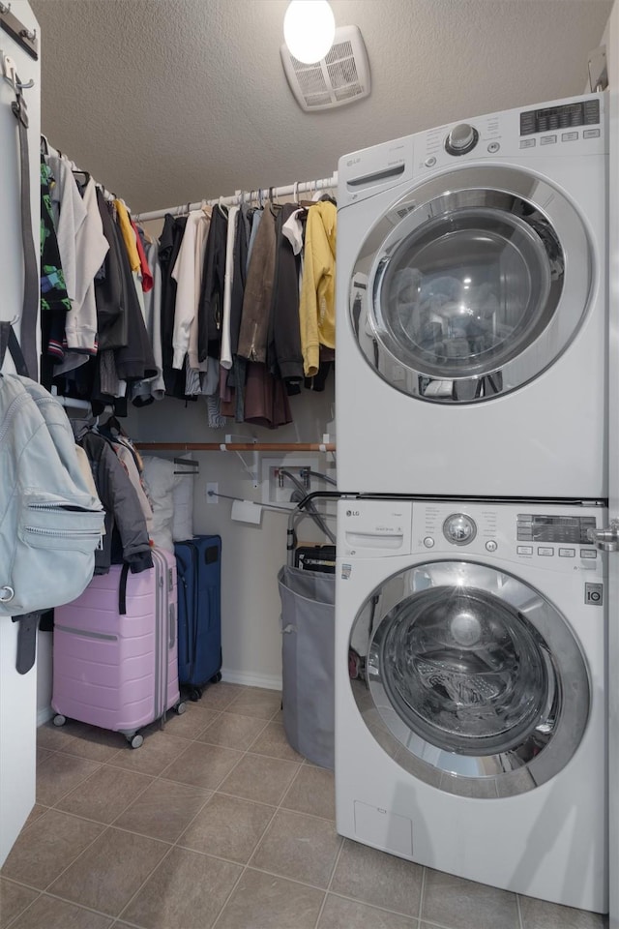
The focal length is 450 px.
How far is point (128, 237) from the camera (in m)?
1.732
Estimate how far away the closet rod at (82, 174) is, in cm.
151.5
